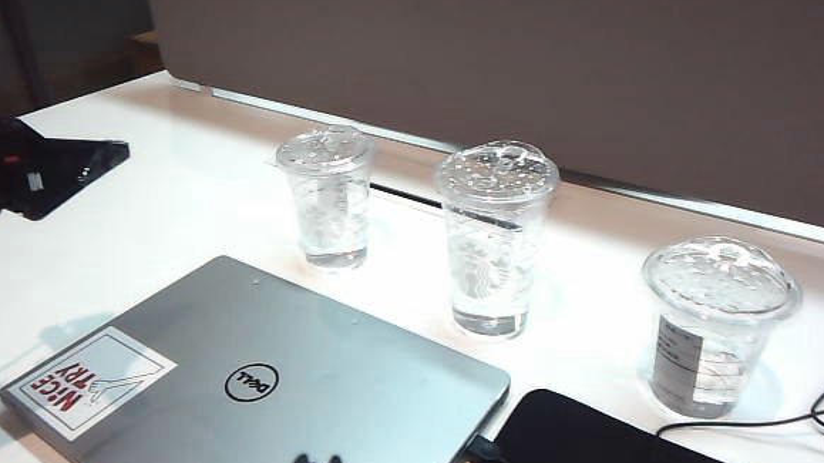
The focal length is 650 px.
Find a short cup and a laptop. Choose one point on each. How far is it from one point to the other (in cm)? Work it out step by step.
Short cup: pixel (716, 326), depth: about 41.1 cm
Laptop: pixel (275, 392), depth: about 48.0 cm
Gap in the image plane: about 29.7 cm
Depth gap = 48.0 - 41.1 = 6.9 cm
Straight-line distance = sqrt(gap in the image plane^2 + depth gap^2) = sqrt(29.7^2 + 6.9^2) = 30.5 cm
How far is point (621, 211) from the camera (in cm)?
73.2
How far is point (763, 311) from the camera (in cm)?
40.6
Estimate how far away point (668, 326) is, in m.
0.44
